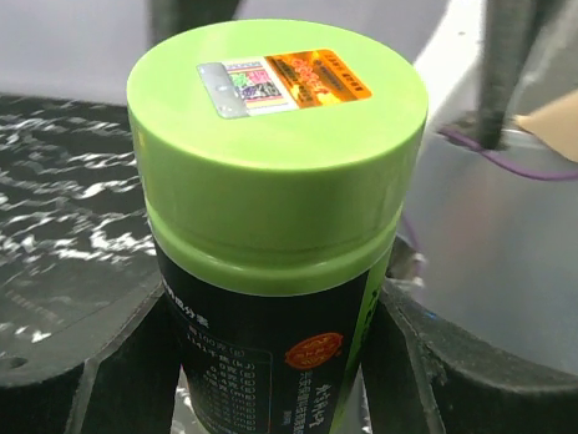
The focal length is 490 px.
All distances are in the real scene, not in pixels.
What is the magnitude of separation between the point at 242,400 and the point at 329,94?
2.76 inches

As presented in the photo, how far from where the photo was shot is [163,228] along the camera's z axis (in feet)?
0.27

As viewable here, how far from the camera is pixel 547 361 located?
56.2 centimetres

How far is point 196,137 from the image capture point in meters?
0.07

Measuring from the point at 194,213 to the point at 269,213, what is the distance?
12mm

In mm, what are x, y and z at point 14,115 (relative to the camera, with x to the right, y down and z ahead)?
(-396, -146, 687)

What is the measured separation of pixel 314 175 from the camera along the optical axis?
0.212 feet

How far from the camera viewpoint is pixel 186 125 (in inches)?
2.70

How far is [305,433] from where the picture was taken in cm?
12.3

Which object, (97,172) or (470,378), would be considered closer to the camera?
(470,378)

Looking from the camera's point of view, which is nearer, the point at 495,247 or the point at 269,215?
the point at 269,215

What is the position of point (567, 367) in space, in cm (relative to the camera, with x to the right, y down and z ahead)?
(31.8, 17.2, 56.1)

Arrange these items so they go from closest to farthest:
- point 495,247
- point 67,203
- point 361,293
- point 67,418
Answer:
point 67,418 → point 361,293 → point 67,203 → point 495,247

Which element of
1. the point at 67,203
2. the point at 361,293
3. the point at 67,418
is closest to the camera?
the point at 67,418

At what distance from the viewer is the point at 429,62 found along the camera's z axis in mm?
460

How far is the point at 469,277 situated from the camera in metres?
0.62

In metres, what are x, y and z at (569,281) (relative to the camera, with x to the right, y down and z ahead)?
(0.369, 0.084, 0.646)

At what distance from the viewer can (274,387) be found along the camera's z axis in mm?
104

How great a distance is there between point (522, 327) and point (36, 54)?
758mm

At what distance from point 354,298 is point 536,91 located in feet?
3.38

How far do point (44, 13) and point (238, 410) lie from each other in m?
0.71

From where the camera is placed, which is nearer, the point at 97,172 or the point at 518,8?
the point at 518,8

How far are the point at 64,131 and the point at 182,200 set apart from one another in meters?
0.69
